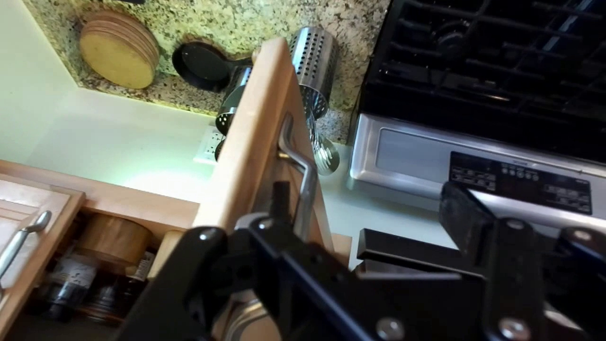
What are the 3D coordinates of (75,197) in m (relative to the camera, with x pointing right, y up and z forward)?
(-0.315, -0.036, 0.476)

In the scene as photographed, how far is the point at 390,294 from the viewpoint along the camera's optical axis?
0.293ft

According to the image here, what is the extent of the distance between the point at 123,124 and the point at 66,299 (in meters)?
0.56

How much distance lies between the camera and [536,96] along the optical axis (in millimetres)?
800

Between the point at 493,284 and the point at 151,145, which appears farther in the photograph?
the point at 151,145

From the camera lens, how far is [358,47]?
80.4 cm

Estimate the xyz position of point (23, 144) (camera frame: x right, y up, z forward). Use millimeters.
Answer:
(-675, 65, 835)

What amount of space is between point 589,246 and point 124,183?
0.91 metres

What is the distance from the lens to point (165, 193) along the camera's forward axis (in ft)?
2.76

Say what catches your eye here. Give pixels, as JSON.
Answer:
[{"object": "silver bar handle", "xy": [307, 189]}]

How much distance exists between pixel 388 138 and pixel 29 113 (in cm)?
85.3

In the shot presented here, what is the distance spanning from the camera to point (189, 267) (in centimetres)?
9.7

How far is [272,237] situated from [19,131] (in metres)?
0.97

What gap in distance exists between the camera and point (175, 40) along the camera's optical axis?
2.917 ft

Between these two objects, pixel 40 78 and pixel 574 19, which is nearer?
pixel 574 19

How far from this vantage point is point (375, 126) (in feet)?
2.66

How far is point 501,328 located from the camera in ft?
0.23

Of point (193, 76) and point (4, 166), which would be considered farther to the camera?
point (193, 76)
